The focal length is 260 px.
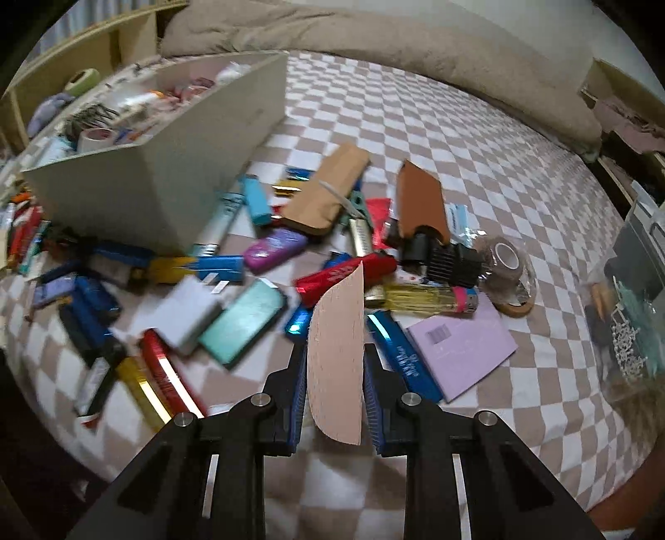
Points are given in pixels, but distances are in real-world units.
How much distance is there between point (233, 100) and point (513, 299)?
32.6 centimetres

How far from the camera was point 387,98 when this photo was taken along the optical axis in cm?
44.7

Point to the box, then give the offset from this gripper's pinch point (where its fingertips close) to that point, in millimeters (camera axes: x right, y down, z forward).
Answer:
[166, 174], offset (-113, -111, 2)

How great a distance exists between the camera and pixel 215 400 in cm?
14.3

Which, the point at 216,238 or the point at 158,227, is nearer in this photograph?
the point at 158,227

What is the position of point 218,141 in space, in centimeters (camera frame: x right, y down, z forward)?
(-10.1, -12.6, 18.2)

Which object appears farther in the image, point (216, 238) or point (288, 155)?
point (288, 155)

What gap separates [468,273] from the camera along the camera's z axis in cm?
19.7

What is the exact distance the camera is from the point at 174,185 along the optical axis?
0.477 ft

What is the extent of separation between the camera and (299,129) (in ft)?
1.056

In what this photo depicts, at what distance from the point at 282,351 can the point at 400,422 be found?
11.1 centimetres

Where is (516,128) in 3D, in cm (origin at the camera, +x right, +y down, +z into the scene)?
(59.0, -51.4, 55.8)

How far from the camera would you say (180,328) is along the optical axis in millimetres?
142

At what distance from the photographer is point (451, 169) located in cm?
32.6

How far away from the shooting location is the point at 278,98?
283 millimetres

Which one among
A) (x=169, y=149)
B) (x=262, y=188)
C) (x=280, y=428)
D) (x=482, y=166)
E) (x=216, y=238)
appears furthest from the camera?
(x=482, y=166)

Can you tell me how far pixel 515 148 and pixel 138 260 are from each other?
2.443ft

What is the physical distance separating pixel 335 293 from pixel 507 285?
17.3 cm

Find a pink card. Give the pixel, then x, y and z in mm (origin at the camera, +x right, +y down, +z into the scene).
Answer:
(336, 365), at (0, 34, 108)
